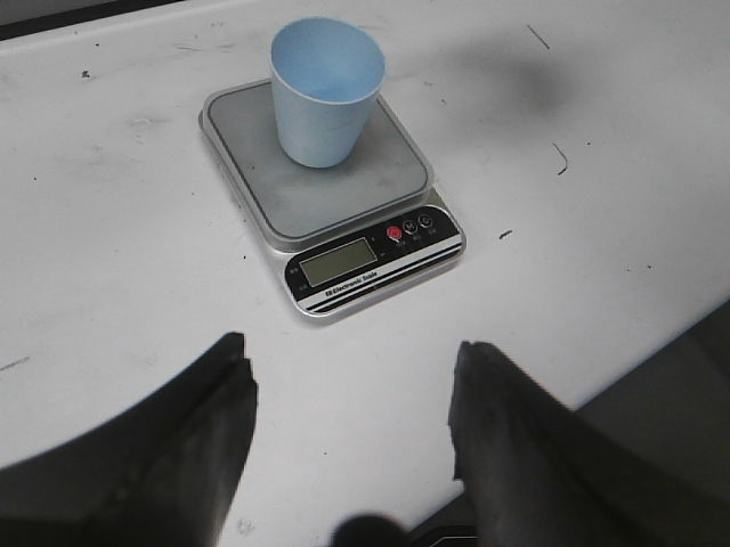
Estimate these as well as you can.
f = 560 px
(1) Report the depth value at the spot at pixel (371,382). Tell me briefly.
Solution: Roughly 38.5 cm from the viewpoint.
(2) Calculate the distance from the spot at pixel (467,324) to the spot at pixel (56,51). Answer in a sentence.
Solution: It's about 41.0 cm.
(3) Tell me how far it is between the spot at pixel (192,282) and the spot at pixel (549,348). Answer in a sentence.
Solution: It's about 26.7 cm.
(4) Do you think the spot at pixel (562,64) or the spot at pixel (549,348) is closer to the camera? Tell me briefly.
Solution: The spot at pixel (549,348), by the look of it.
(5) Along the viewing direction, how far away is the spot at pixel (284,245)? Answer in a sentence.
Solution: That's 39.2 cm.
